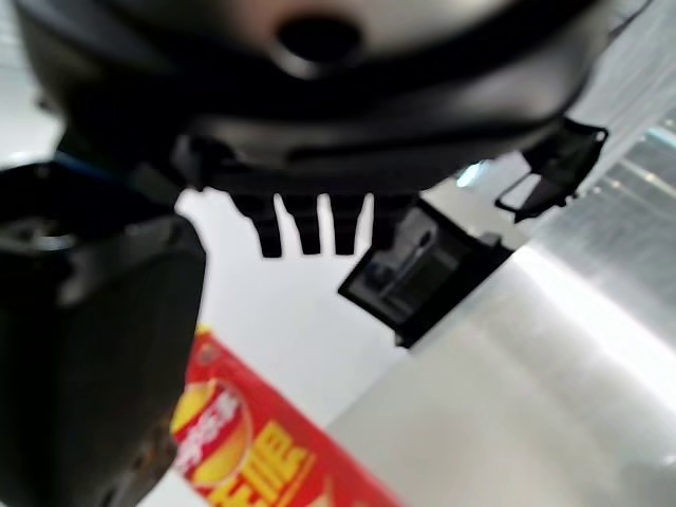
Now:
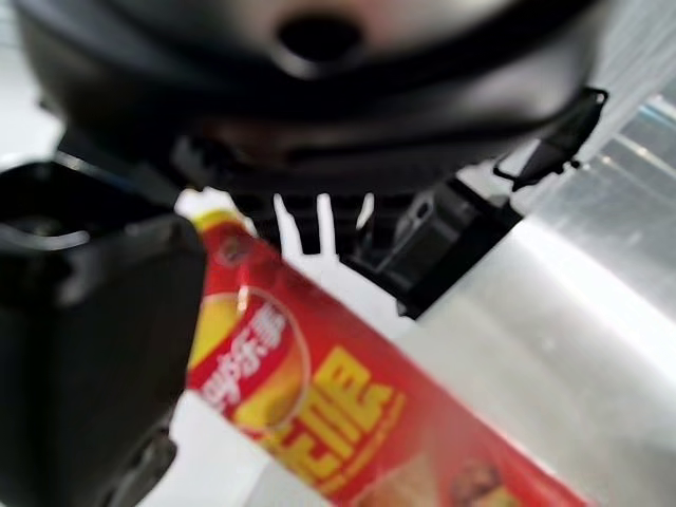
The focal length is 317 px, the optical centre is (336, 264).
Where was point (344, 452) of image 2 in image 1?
[271, 497]
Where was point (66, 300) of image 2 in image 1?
on the gripper
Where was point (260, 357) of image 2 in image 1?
[218, 428]
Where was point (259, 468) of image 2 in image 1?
hidden
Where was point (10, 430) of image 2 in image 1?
on the gripper
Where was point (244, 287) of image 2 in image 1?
[212, 379]
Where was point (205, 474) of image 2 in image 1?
hidden
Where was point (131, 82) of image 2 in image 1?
on the gripper
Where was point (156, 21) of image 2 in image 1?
on the gripper
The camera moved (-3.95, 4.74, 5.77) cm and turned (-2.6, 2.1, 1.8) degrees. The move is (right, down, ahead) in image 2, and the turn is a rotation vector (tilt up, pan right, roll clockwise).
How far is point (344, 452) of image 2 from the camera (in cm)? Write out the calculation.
Same point in image 1: (271, 497)
Lens distortion: small
With the camera's turn undone = (271, 497) rotated by (2.6, -2.1, -1.8) degrees = (268, 479)
Parallax in x = 268 - 344 = -76 px
Pixels from centre = 268 - 336 = -68 px
Depth = (focal length × move right - pixels from centre × move ahead) / parallax = (317 × (-3.95) - (-68) × 5.77) / (-76) = (-1252.15 - (-392.36)) / (-76) = -859.79 / (-76) = 11.3 cm
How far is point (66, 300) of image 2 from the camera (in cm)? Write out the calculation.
Same point in image 1: it moves with the camera, so can't triangulate
Estimated depth ≈ 4.8 cm
